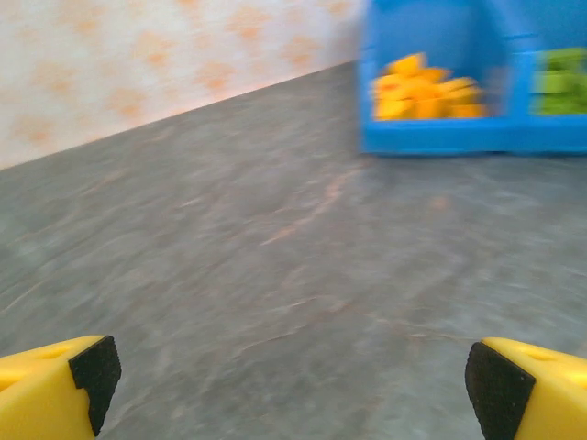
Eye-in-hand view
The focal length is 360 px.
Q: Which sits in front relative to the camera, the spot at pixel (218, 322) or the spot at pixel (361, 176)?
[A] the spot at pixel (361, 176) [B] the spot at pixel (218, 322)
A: B
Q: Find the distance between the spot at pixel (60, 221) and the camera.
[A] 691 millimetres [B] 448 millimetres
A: B
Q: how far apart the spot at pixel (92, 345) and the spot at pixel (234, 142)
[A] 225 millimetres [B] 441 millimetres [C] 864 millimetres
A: B
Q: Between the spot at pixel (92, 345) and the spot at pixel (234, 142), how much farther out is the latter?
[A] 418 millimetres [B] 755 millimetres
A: A
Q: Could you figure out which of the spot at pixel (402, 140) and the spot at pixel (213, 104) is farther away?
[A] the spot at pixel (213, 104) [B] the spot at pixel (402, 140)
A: A
